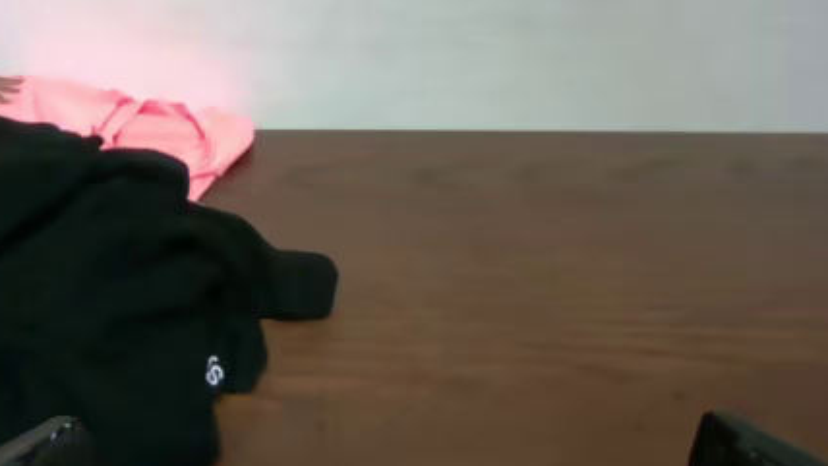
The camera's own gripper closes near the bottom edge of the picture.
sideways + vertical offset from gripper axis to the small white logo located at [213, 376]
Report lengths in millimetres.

Aligning the claw with the small white logo located at [213, 376] in the end effector's frame takes 79 mm left and 124 mm down.

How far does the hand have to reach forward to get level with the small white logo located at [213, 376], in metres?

That'd be 0.165 m.

